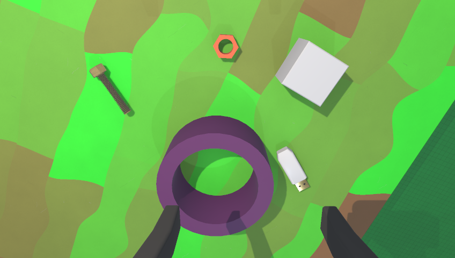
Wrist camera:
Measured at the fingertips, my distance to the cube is 129 mm.
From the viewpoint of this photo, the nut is 267 mm away.
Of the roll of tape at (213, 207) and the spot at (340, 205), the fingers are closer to the roll of tape.
